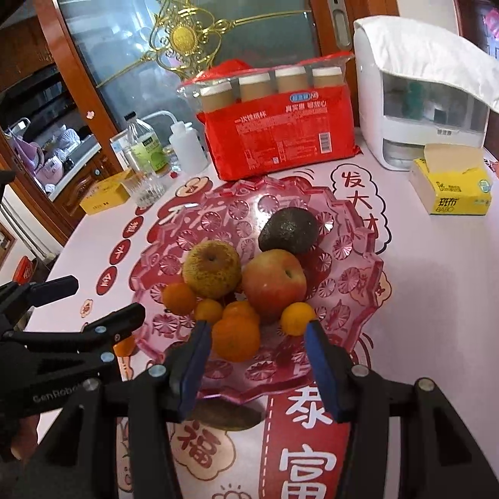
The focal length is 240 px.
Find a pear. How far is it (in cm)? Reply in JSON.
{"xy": [211, 269], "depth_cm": 24.8}
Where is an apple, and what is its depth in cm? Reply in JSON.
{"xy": [275, 282], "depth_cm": 22.2}
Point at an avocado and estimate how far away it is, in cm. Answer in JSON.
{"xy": [288, 231], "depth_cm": 25.1}
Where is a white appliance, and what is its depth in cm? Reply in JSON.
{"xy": [421, 95], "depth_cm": 23.1}
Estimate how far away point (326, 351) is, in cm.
9.1
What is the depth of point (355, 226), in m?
0.234
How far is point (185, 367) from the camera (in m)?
0.082
